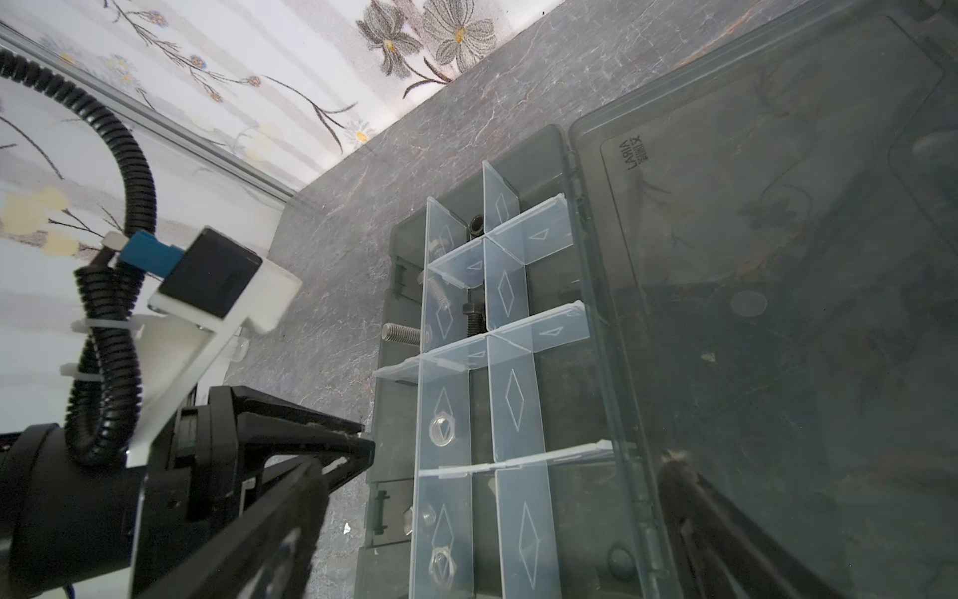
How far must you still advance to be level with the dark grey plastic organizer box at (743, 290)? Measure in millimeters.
Roughly 108 millimeters.
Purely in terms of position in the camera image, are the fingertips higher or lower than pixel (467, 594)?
Higher.
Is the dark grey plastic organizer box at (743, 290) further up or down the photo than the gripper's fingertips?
Up.
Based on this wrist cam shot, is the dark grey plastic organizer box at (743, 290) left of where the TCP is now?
No
